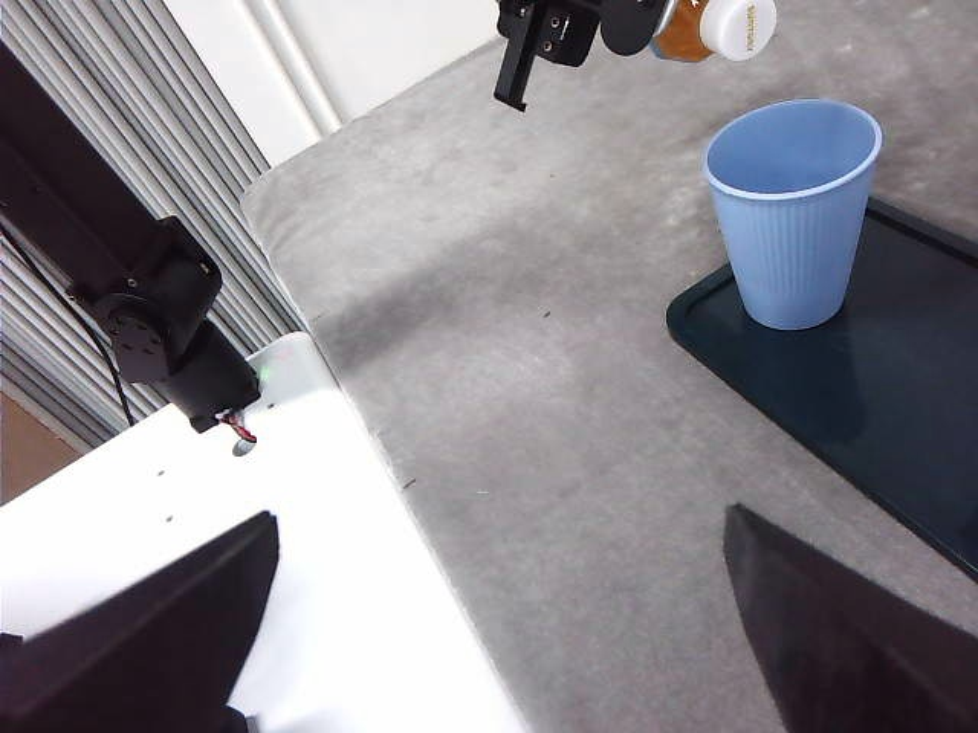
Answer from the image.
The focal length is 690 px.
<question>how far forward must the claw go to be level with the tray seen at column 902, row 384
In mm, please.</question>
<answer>230 mm</answer>
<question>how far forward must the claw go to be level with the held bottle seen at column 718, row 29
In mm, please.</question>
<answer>298 mm</answer>
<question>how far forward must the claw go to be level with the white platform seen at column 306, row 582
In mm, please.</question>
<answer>232 mm</answer>
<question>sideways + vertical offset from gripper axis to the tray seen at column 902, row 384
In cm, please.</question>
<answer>right by 20.9 cm, down by 6.9 cm</answer>
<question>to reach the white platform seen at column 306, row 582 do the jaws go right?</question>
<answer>no</answer>
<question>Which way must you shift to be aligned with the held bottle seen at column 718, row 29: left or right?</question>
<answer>right</answer>
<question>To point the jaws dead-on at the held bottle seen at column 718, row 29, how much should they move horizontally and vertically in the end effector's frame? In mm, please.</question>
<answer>right by 114 mm, up by 104 mm</answer>
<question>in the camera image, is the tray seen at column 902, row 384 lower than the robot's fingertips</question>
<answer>no</answer>
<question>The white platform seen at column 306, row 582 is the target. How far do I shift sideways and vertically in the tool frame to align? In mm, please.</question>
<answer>left by 116 mm, down by 198 mm</answer>
